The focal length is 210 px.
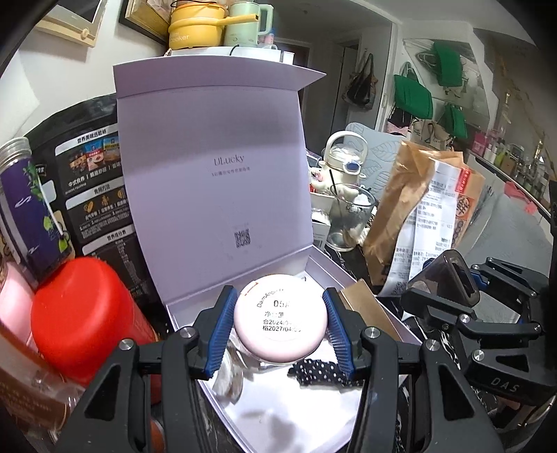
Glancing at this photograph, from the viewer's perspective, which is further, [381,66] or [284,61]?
[381,66]

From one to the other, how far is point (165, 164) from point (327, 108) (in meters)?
3.275

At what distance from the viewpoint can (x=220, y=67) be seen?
15.0 centimetres

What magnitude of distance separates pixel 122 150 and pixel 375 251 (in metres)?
0.373

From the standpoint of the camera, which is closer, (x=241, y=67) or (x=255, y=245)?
(x=241, y=67)

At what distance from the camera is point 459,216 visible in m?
0.250

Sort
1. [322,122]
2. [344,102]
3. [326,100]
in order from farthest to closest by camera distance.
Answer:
[322,122] > [326,100] > [344,102]

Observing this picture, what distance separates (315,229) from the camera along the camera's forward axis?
349mm

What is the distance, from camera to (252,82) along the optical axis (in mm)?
195

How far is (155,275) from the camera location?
192 mm

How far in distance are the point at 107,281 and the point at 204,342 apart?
10.0cm

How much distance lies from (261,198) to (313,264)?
138 mm

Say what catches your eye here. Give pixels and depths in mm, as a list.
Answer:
- round pink compact [281,327]: 96 mm

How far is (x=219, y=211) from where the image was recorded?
0.221m

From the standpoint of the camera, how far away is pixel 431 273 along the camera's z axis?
0.115 meters

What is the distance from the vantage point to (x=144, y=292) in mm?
209

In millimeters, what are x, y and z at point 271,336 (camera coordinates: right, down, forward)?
(-3, 47, 93)

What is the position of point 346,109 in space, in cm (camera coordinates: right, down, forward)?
(91.3, -167.5, 237.6)
